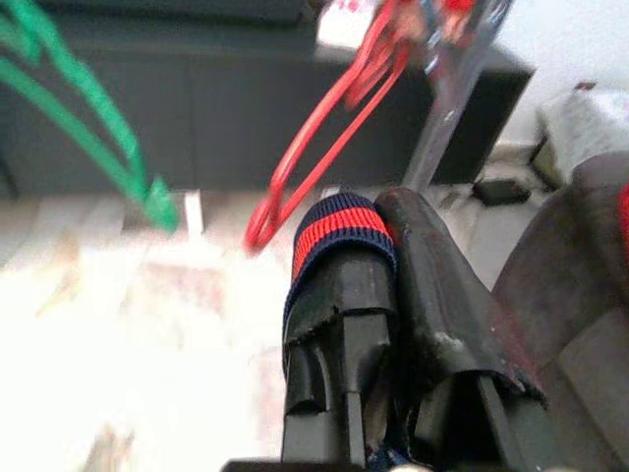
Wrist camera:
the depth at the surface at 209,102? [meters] Depth: 0.790 m.
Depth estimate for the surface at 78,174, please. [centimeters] About 83.9 cm.
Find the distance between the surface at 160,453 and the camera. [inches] Maybe 28.7 in.
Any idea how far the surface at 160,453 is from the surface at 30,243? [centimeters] Somewhere around 63.1 cm.
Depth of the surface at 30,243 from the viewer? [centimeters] Close to 99.5 cm.
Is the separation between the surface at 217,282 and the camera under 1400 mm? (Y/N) Y
